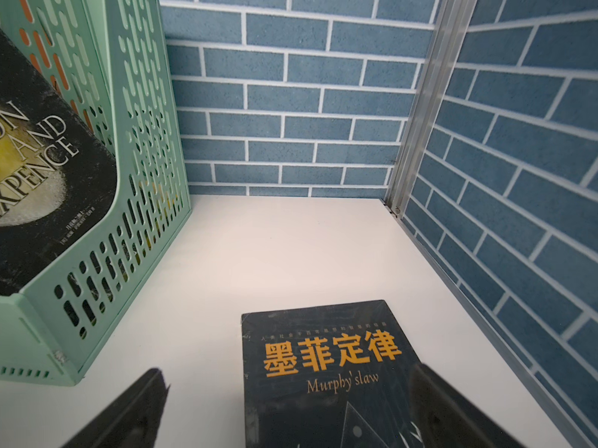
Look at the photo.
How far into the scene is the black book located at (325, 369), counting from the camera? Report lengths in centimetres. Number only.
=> 20.5
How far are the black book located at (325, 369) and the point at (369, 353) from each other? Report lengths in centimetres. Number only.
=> 4.4
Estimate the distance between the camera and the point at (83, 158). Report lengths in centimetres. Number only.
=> 22.6
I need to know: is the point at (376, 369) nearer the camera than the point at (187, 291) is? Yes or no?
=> Yes
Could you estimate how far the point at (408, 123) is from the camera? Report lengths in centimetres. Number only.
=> 46.2
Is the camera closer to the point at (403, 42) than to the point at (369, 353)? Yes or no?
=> No
